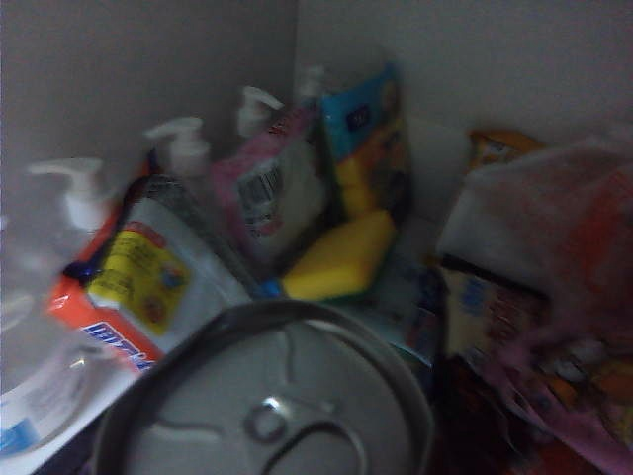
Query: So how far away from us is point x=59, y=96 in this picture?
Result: 27.9 centimeters.
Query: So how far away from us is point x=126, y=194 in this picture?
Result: 28.4 centimeters.
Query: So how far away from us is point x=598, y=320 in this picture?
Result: 29.3 centimeters.
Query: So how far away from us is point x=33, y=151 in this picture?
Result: 27.5 centimeters.
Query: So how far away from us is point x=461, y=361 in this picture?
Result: 30.9 centimeters.
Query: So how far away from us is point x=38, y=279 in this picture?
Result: 25.9 centimeters.
